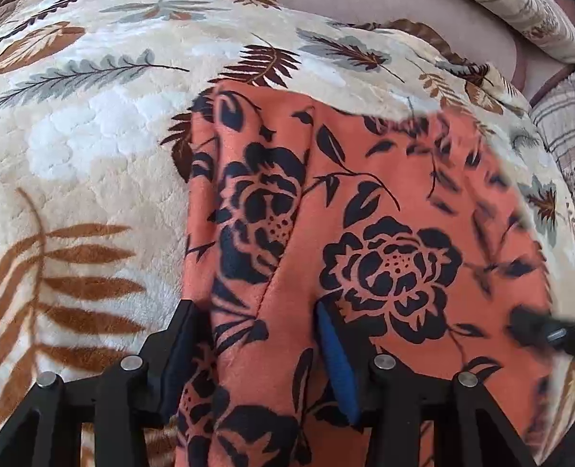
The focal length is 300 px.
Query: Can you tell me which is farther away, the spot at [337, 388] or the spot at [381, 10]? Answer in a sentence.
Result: From the camera's viewpoint, the farther of the spot at [337, 388] and the spot at [381, 10] is the spot at [381, 10].
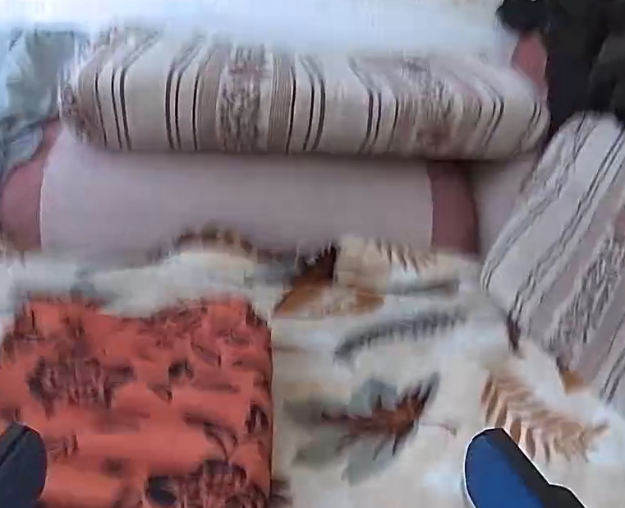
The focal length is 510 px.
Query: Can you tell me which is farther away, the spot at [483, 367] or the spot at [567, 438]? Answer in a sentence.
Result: From the camera's viewpoint, the farther of the spot at [483, 367] and the spot at [567, 438] is the spot at [483, 367].
